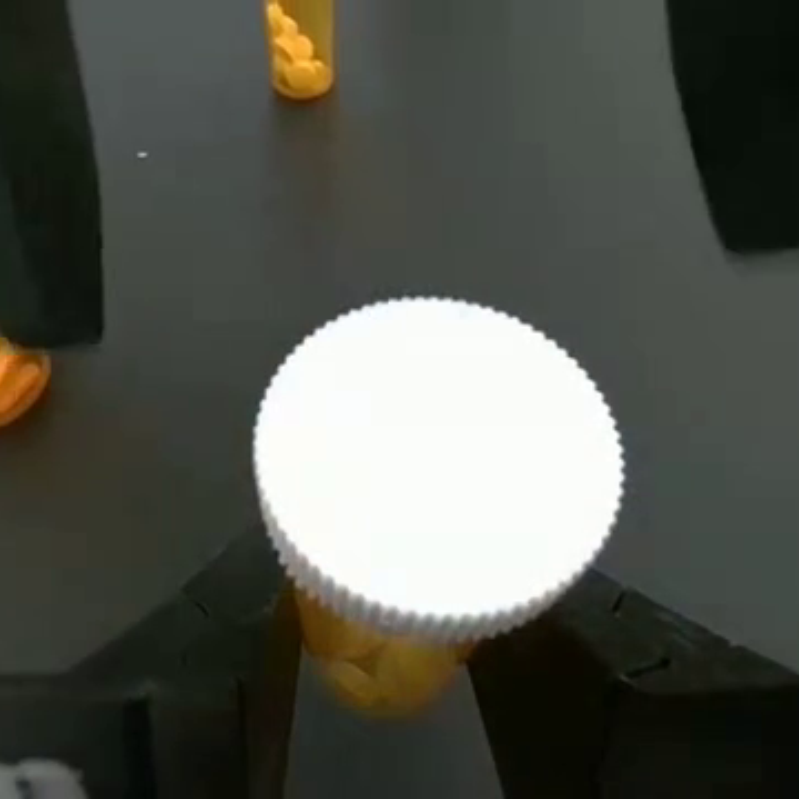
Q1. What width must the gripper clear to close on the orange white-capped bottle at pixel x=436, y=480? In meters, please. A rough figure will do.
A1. roughly 0.03 metres

